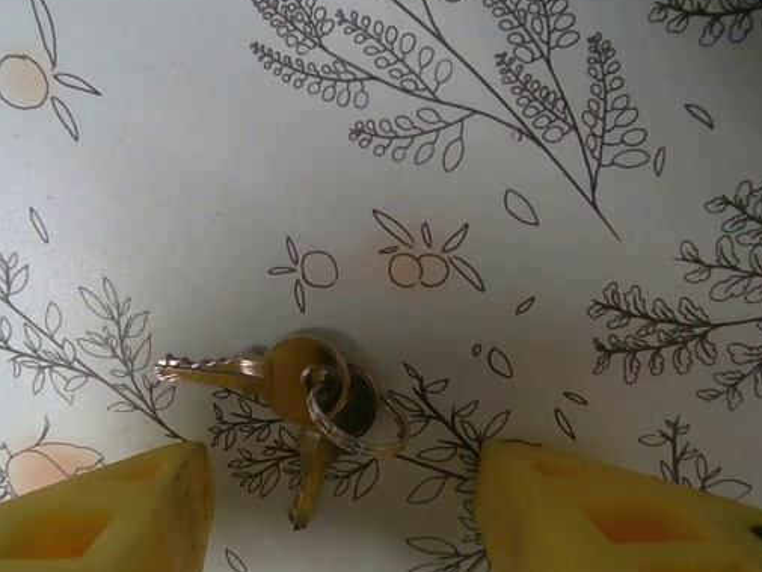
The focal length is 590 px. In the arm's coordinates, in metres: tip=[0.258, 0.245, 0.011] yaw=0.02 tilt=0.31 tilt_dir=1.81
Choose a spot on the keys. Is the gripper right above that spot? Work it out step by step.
Keys: pixel (308, 396)
Where the gripper would land: (348, 466)
Gap right in the picture ≈ -0.006 m
Gap up in the picture ≈ 0.013 m
Picture right, in the arm's axes = (cos(yaw), sin(yaw)) = (cos(0.02), sin(0.02)) = (1.000, 0.020)
Picture up, in the arm's axes = (-sin(yaw), cos(yaw)) = (-0.020, 1.000)
Move = gap right × picture right + gap up × picture up = -0.006 × (1.000, 0.020) + 0.013 × (-0.020, 1.000) = (-0.006, 0.013) m
Goal = tip + move = (0.258, 0.245) + (-0.006, 0.013) = (0.252, 0.258) m
Distance to move = √((-0.006)² + 0.013²) = 0.014 m
Lined up (within 0.02 m)? 0.014 < 0.02, so yes
